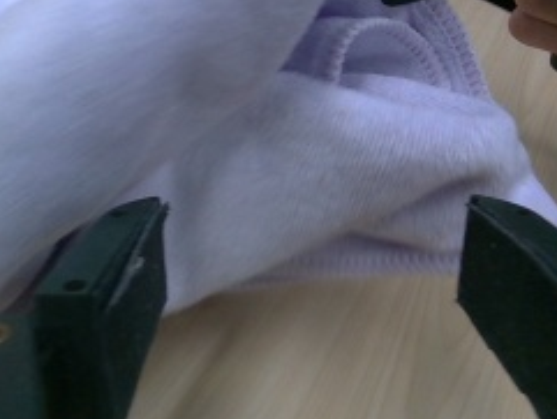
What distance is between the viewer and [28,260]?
0.119 metres

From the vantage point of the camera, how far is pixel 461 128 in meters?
0.144

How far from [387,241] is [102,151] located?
9.2cm

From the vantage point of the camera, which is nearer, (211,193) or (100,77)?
(100,77)

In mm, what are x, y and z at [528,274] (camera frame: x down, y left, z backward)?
(10, -39, -79)

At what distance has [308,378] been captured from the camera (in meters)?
0.173

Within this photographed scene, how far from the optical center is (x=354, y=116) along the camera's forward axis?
139 millimetres

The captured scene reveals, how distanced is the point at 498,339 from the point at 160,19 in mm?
93

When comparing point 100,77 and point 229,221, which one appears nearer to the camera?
point 100,77

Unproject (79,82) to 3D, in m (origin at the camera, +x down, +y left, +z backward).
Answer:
(-0.028, 0.043, -0.108)

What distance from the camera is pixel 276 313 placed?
186 mm

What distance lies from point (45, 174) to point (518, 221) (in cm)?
9.8

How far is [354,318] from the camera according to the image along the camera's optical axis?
194 mm

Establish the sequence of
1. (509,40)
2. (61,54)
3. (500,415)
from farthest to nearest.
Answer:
1. (509,40)
2. (500,415)
3. (61,54)

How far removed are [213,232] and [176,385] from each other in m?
0.053

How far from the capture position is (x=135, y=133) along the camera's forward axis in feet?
0.387

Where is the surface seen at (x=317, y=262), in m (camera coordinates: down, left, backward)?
(0.017, -0.013, -0.164)

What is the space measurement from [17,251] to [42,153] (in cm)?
2.4

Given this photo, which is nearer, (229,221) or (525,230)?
(525,230)

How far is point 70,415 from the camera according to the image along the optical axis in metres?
0.070

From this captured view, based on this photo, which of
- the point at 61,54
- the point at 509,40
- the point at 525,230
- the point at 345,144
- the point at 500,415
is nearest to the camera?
the point at 525,230

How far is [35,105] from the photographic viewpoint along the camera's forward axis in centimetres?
10.6

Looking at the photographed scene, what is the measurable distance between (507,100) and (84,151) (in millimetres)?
307
